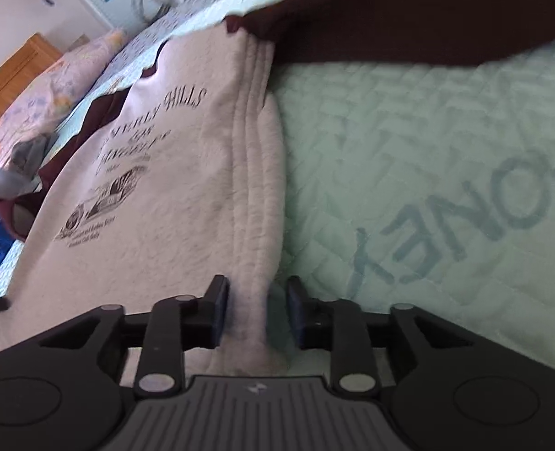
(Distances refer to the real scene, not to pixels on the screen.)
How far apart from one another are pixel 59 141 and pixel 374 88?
3.716ft

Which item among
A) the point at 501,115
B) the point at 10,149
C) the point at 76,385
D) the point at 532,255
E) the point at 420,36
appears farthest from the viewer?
the point at 10,149

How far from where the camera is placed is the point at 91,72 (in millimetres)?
1366

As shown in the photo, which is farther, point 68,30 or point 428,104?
point 68,30

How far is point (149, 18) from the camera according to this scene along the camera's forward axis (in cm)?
226.0

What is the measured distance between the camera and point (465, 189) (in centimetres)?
15.5

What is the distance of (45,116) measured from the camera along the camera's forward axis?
3.661 ft

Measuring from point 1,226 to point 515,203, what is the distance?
34.27 inches

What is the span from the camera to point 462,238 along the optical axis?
0.14m

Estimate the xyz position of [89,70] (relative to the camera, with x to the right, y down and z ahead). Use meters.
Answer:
(-0.902, -0.740, 1.353)

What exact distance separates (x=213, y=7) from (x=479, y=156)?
0.84 metres

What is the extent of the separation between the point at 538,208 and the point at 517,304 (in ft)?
0.15

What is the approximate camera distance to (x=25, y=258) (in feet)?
1.06

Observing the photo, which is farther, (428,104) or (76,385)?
(428,104)

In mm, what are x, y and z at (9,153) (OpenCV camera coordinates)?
(-998, -256, 977)

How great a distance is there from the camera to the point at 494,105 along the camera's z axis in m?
0.17

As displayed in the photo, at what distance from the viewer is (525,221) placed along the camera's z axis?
0.417 feet

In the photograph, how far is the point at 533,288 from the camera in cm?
11.2

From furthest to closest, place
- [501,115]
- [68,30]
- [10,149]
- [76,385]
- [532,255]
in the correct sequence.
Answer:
[68,30], [10,149], [501,115], [532,255], [76,385]

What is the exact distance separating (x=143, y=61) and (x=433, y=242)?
0.91 meters

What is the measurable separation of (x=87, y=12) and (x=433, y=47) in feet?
9.73

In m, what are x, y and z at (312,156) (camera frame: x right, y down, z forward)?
(0.024, -0.047, 0.230)

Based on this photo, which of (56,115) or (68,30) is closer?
(56,115)
